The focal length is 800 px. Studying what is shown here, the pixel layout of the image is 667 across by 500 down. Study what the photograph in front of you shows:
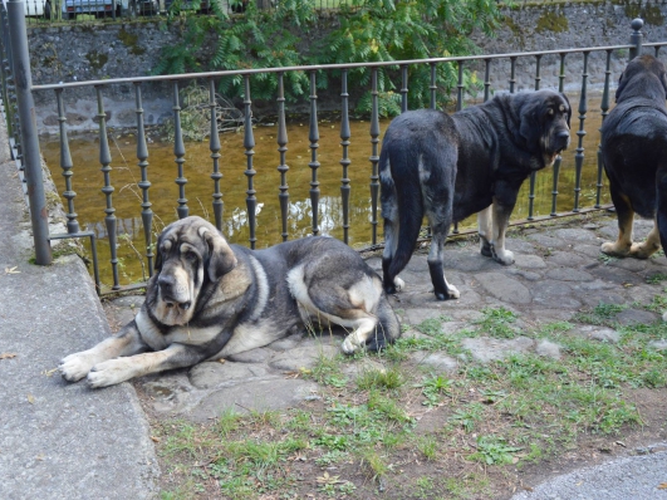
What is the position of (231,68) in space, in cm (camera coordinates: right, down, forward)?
(-187, -335, 1472)

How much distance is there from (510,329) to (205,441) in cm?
225

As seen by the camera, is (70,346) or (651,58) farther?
(651,58)

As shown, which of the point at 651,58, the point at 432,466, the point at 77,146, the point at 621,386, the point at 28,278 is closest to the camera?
the point at 432,466

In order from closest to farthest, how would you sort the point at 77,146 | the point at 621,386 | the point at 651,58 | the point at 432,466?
the point at 432,466
the point at 621,386
the point at 651,58
the point at 77,146

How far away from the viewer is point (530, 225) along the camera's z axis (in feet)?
24.4

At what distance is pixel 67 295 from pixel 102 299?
614 mm

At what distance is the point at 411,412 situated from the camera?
4.13 m

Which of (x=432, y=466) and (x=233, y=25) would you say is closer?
(x=432, y=466)

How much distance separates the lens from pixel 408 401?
4239mm

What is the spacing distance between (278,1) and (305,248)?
11639mm

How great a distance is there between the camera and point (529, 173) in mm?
6303

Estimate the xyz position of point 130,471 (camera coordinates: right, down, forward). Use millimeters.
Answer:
(-888, 967, 3488)

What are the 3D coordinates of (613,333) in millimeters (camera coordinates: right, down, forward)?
(1813, 541, 5148)

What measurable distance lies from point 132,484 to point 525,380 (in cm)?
221

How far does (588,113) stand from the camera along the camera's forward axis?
15948mm

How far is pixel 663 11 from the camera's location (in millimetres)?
19462

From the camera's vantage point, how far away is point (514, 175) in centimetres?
612

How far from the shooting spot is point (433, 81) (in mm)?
6653

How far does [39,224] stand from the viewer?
17.8ft

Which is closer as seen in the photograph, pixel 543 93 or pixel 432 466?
pixel 432 466

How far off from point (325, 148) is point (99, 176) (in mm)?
3793

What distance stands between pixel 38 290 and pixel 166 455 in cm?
200
